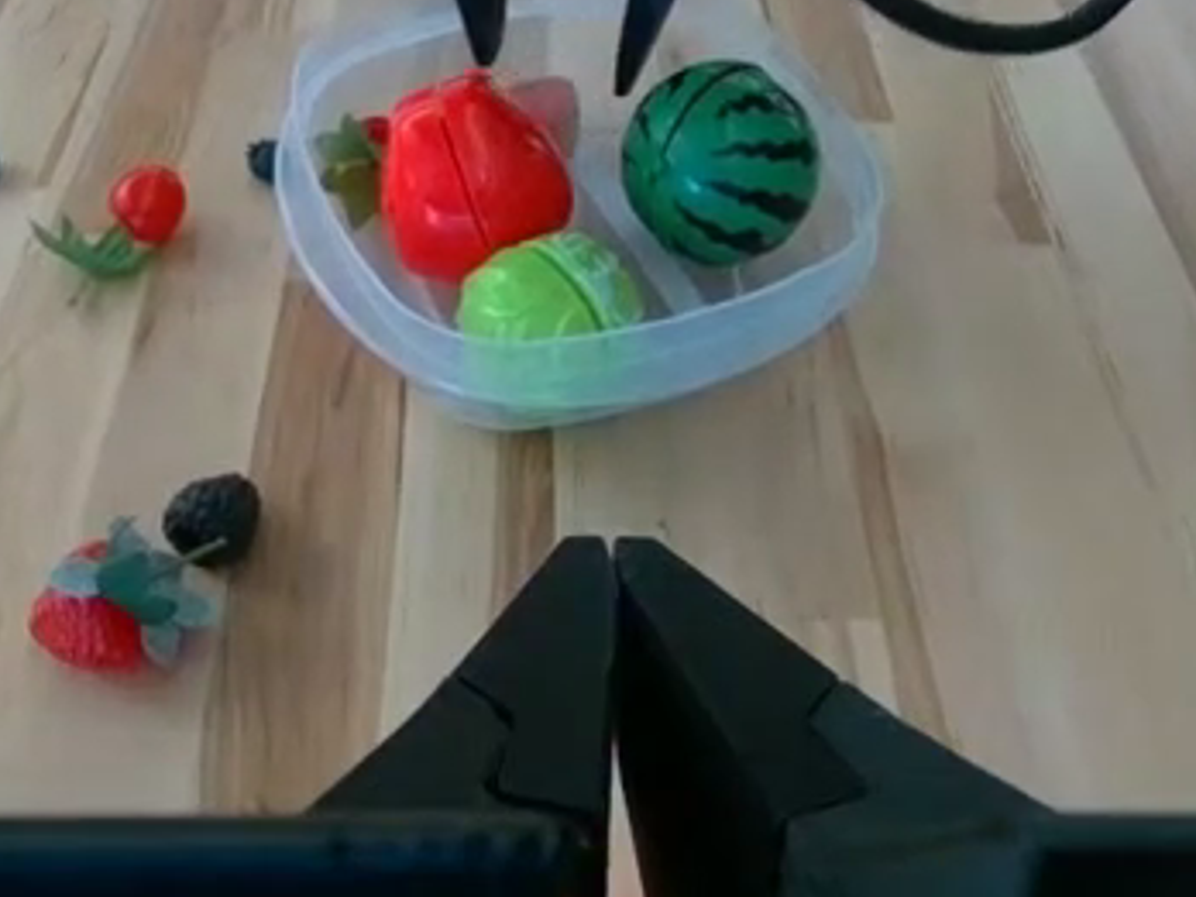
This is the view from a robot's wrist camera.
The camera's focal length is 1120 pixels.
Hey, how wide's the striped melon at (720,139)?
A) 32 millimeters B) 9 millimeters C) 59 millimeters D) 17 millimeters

C) 59 millimeters

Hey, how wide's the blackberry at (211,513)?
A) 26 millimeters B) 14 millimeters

A) 26 millimeters

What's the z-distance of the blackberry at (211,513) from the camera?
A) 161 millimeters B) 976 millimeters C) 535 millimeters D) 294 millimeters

D) 294 millimeters

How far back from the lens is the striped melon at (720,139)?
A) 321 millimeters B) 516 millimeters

A) 321 millimeters

